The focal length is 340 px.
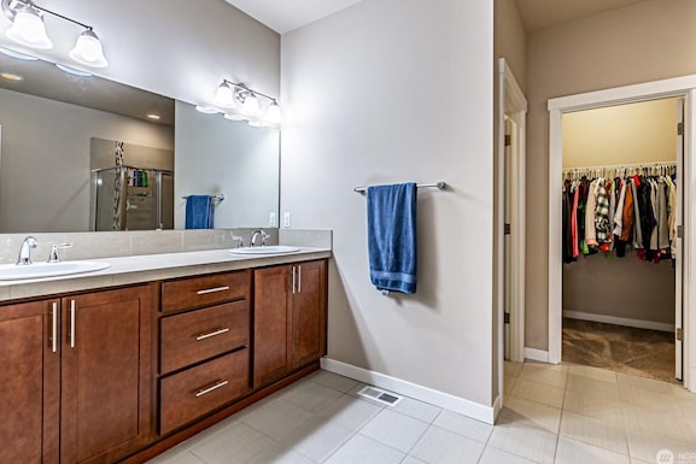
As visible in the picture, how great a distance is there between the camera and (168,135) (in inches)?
87.9

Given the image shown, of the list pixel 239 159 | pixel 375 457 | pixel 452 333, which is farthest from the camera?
pixel 239 159

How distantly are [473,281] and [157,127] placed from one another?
2.14 metres

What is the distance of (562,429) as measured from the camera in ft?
5.98

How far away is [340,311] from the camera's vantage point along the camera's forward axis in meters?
2.53

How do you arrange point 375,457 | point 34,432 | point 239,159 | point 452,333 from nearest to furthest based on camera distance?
1. point 34,432
2. point 375,457
3. point 452,333
4. point 239,159

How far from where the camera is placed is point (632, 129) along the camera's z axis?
11.5ft

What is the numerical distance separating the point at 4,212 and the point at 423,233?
211cm

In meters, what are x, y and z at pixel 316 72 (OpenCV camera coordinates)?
(-0.24, -1.24, 2.63)

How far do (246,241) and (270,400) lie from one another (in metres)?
1.15

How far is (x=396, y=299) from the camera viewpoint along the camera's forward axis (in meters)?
2.24

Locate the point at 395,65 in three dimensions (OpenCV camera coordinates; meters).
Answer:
(0.31, -1.10, 2.21)

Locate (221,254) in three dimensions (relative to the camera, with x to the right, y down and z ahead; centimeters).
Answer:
(-78, 14, 215)

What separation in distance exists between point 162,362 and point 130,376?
0.43 ft

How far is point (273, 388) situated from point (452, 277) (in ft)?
4.38

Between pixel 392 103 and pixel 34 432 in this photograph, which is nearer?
pixel 34 432

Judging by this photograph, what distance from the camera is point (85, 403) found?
137 centimetres

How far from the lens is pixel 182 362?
1698 millimetres

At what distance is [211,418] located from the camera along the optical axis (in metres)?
1.89

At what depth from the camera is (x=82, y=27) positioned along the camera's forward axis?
5.95 ft

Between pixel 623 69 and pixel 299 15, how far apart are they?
244cm

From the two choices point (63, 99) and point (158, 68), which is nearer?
point (63, 99)

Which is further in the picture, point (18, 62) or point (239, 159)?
point (239, 159)
